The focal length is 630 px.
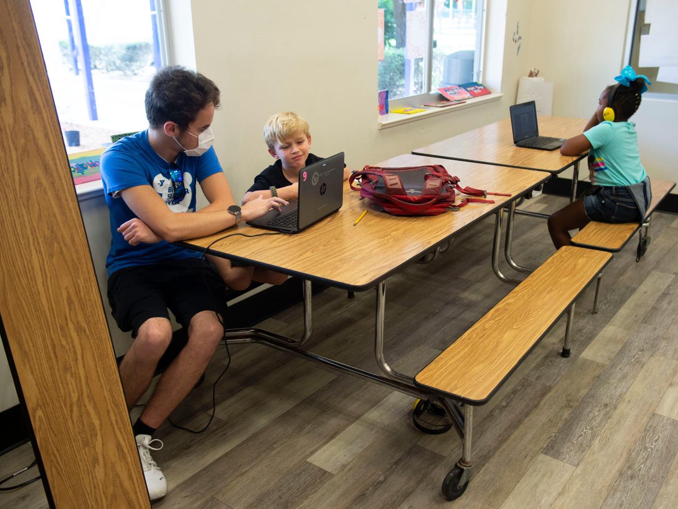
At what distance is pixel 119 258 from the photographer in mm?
2261

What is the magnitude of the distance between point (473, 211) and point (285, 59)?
4.02ft

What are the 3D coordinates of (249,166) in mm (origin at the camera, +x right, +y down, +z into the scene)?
(-405, -400, 2884)

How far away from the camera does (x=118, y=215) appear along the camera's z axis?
2196mm

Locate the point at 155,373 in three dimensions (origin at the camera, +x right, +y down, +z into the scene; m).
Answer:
(-0.78, 0.50, 2.69)

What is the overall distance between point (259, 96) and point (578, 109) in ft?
10.2

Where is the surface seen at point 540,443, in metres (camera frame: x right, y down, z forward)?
(0.69, 0.65, 2.16)

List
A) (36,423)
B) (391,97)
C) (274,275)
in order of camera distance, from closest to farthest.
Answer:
(36,423), (274,275), (391,97)

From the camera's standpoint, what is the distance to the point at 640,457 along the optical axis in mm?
2083

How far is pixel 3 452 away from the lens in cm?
221

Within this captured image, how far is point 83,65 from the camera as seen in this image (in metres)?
2.40

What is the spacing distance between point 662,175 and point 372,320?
2852 mm

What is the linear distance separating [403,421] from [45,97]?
158 cm

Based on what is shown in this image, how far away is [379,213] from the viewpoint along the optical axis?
231cm

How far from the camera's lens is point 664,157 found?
458 centimetres

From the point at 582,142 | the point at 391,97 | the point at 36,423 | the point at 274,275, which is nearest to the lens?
the point at 36,423

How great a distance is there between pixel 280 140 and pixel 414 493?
138 centimetres

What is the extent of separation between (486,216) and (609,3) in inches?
126

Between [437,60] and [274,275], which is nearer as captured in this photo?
[274,275]

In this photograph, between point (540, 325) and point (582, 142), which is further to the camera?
point (582, 142)

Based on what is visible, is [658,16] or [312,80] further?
[658,16]

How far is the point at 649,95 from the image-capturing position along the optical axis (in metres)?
4.60

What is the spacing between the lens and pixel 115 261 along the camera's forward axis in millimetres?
2261
